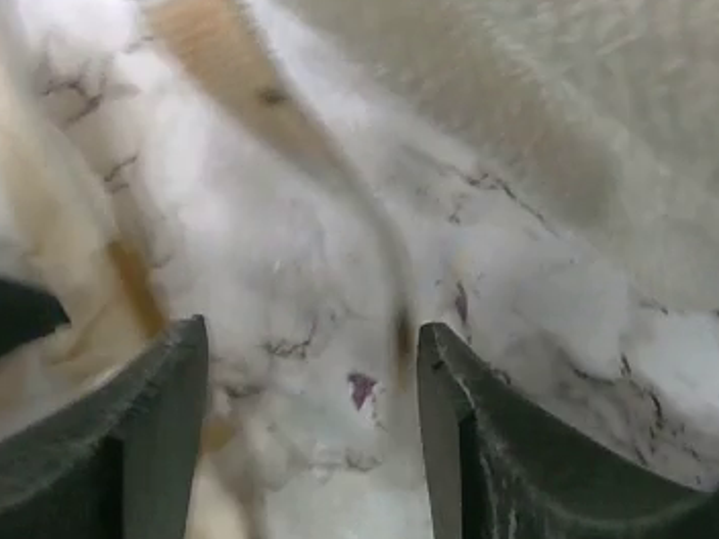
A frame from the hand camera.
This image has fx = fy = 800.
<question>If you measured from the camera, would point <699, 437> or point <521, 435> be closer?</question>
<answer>Point <521, 435></answer>
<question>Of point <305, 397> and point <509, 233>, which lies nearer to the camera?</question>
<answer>Point <509, 233></answer>
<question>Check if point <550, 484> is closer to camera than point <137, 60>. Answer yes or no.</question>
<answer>Yes</answer>
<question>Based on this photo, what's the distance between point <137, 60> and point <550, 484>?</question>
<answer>19.5 cm</answer>
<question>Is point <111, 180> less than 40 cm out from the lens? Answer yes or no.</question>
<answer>Yes</answer>
